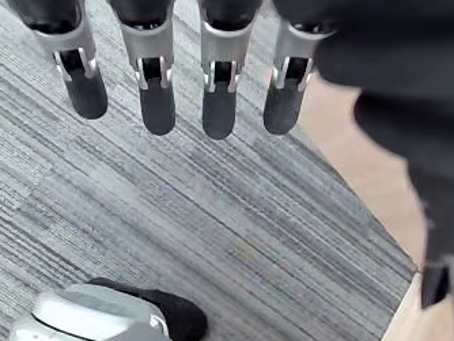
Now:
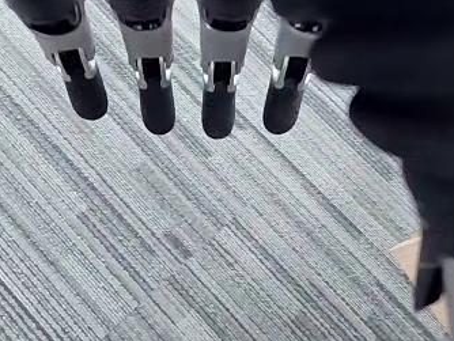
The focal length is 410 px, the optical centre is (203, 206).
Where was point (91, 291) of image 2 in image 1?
[8, 160]
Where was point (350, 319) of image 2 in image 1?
[239, 148]
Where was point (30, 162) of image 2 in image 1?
out of view
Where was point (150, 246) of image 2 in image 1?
[52, 114]
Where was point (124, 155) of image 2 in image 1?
[8, 31]
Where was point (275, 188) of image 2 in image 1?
hidden
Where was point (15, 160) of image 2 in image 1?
out of view
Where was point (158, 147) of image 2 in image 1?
hidden
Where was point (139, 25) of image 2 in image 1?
on the gripper
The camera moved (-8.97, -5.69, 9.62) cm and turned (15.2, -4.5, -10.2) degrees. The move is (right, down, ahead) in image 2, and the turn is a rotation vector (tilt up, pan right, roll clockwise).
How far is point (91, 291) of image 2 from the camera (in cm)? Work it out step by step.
Match in image 1: (8, 160)
Lens distortion: small
Corrected for the turn = (8, 160) rotated by (-15.2, 4.5, 10.2) degrees = (48, 239)
Disparity in y = 239 - 291 = -52 px
Pixels from centre = 239 - 206 = 33 px
Depth = (focal length * move down - pixels from centre * move ahead) / disparity = (410 * (-5.69) - 33 * 9.62) / (-52) = (-2332.9 - 317.46) / (-52) = -2650.36 / (-52) = 51.0 cm
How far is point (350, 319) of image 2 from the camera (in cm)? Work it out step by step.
Match in image 1: (239, 148)
Lens distortion: small
Corrected for the turn = (239, 148) rotated by (-15.2, 4.5, 10.2) degrees = (272, 267)
Disparity in x = 272 - 350 = -78 px
Pixels from centre = 272 - 203 = 69 px
Depth = (focal length * move right - pixels from centre * move ahead) / disparity = (410 * (-8.97) - 69 * 9.62) / (-78) = (-3677.7 - 663.78) / (-78) = -4341.48 / (-78) = 55.7 cm
